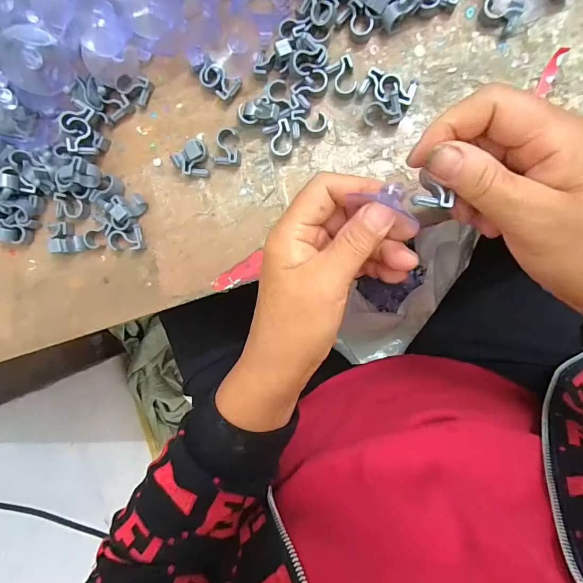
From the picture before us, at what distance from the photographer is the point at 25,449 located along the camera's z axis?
0.63 m

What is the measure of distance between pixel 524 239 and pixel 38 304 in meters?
0.34

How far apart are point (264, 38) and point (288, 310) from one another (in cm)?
19.8

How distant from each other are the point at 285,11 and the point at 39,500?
2.740 feet

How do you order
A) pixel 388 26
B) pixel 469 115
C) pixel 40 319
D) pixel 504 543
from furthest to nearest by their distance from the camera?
pixel 40 319 → pixel 388 26 → pixel 504 543 → pixel 469 115

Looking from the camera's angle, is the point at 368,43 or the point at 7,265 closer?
the point at 368,43

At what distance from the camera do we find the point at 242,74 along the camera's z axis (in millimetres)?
265

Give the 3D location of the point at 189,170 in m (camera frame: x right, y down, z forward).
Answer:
(-0.074, -0.088, 0.266)

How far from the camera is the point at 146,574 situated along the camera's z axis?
0.24m

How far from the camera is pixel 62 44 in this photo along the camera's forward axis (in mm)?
253

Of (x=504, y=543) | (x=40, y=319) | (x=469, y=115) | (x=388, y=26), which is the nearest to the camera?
(x=469, y=115)

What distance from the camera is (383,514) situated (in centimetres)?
22.3

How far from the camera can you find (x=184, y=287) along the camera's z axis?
28.1 centimetres

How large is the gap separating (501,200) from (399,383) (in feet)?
0.64

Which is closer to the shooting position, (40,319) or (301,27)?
(301,27)

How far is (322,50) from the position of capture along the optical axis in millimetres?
248

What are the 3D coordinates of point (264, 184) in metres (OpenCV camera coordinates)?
(-0.020, -0.078, 0.269)

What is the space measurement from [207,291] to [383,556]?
200mm

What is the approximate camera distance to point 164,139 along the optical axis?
0.915ft

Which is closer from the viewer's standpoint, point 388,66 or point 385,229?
point 385,229

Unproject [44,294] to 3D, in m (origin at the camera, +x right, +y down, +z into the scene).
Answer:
(-0.196, 0.002, 0.292)

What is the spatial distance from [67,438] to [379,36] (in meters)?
0.83

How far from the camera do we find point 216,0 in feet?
0.83
